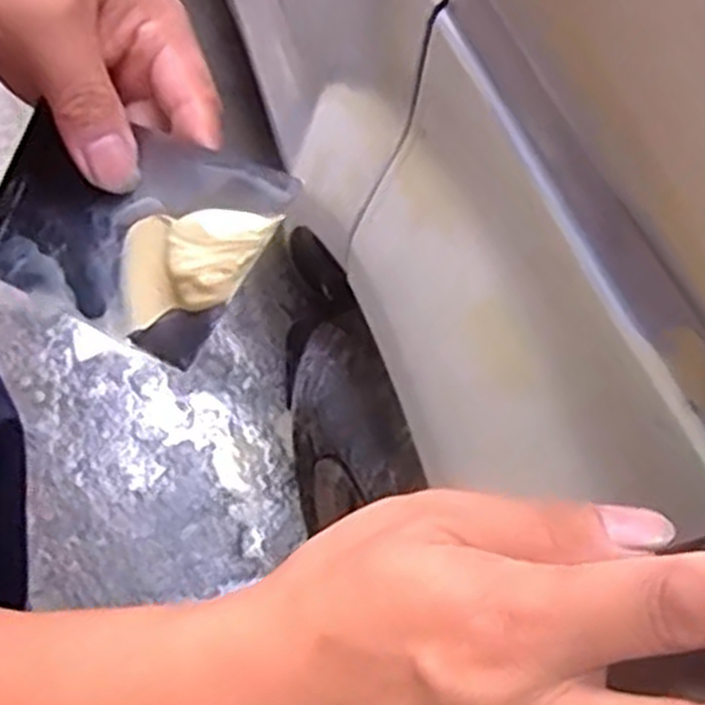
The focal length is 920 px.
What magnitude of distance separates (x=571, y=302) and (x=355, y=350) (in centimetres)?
34.9

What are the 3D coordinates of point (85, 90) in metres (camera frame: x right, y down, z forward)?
(-0.090, -0.088, 0.328)

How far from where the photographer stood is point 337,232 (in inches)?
21.77

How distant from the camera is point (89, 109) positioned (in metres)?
0.331

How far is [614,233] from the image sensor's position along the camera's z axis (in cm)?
31.1

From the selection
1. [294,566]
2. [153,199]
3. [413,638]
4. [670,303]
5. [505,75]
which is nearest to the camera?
[413,638]

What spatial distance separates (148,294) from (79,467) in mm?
1013

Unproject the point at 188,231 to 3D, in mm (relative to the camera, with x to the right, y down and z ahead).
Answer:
(-52, -38, 305)

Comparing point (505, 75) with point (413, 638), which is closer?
point (413, 638)

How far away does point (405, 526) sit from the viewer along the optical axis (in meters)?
0.221

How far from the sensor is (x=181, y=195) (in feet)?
1.082

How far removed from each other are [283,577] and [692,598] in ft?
0.319

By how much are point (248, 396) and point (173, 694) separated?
1167 mm

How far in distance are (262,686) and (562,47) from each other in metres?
0.236

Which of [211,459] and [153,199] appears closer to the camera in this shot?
[153,199]

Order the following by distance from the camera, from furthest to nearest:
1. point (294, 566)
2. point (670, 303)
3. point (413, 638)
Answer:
point (670, 303), point (294, 566), point (413, 638)

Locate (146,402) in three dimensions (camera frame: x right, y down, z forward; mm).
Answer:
(-296, 75, 1348)

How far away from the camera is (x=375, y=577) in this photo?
0.211 meters

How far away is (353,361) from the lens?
67.4cm

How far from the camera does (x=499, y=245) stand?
1.255ft

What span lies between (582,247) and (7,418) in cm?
57.4

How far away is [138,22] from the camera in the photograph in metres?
0.337

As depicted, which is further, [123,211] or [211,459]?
[211,459]
